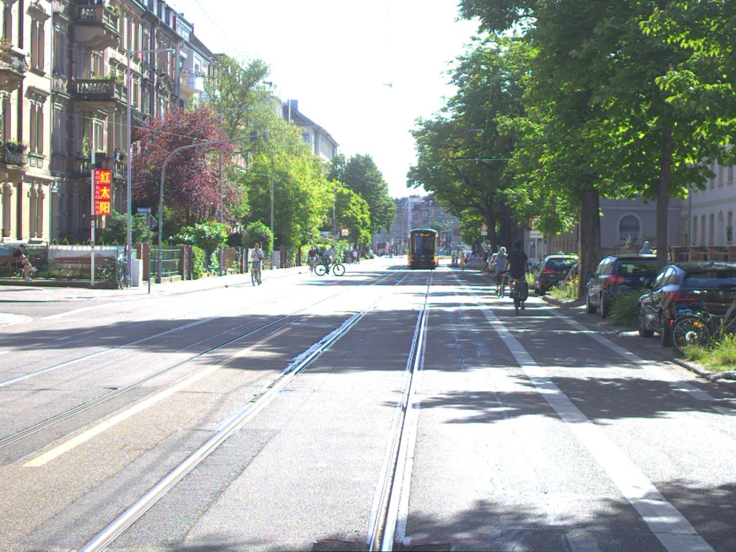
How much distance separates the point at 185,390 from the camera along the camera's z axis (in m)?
16.7

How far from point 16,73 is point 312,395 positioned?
154 feet

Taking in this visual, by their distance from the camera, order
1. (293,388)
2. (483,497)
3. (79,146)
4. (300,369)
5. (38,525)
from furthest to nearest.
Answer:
(79,146)
(300,369)
(293,388)
(483,497)
(38,525)

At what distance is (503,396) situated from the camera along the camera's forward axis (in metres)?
16.5

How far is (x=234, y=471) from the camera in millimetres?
10893

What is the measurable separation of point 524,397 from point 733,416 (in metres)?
2.17

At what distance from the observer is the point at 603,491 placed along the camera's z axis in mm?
10159

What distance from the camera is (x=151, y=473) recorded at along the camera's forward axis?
1070 centimetres

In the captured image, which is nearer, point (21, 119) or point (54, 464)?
point (54, 464)

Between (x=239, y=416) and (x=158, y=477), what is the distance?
3.75 metres

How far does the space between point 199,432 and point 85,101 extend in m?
63.6

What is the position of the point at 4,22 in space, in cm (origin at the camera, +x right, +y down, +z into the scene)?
(-1427, -989, 6198)

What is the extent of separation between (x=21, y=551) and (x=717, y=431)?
307 inches

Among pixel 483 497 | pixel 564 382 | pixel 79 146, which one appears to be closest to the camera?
pixel 483 497

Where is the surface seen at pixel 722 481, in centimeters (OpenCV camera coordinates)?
(245, 141, 1088)

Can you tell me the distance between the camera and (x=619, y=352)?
24609 mm

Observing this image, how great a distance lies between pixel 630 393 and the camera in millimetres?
17640

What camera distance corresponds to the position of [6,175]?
198 feet

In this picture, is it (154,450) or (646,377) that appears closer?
(154,450)

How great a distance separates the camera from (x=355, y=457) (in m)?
11.4

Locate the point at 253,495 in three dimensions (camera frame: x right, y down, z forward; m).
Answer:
(-0.70, 1.34, 9.73)

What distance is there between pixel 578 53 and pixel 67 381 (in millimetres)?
20059

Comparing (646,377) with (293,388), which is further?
(646,377)
